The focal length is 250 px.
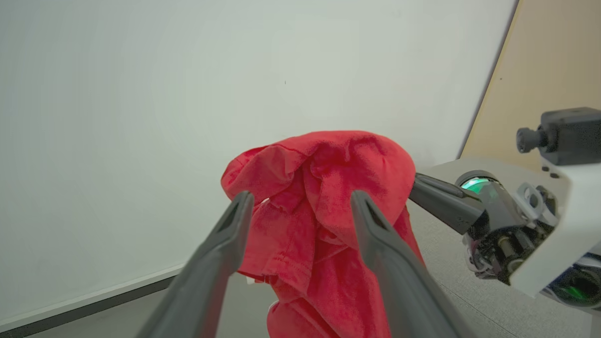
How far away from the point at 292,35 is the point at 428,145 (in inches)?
40.06

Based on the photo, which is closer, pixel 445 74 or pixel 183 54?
pixel 183 54

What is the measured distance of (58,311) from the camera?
50.0 centimetres

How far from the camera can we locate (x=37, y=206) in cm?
41.5

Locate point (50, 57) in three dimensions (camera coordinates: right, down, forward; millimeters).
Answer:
(-400, -179, 353)

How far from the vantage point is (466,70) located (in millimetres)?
1232

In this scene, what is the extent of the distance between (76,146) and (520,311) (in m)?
0.800

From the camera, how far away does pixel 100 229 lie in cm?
49.7

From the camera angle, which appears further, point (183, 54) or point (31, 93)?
point (183, 54)

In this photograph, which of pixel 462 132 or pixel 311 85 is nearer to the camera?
pixel 311 85

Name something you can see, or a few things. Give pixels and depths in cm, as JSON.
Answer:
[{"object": "clothing", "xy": [320, 197], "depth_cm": 14.2}]

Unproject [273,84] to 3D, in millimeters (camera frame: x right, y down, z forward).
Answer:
(-72, -219, 626)

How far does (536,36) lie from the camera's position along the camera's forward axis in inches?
37.63

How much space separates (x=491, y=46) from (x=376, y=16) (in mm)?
958

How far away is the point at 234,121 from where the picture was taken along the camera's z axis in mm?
598

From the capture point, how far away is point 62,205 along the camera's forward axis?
43.9 cm

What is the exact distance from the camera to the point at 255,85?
1.956 ft

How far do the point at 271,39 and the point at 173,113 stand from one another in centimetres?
28.8
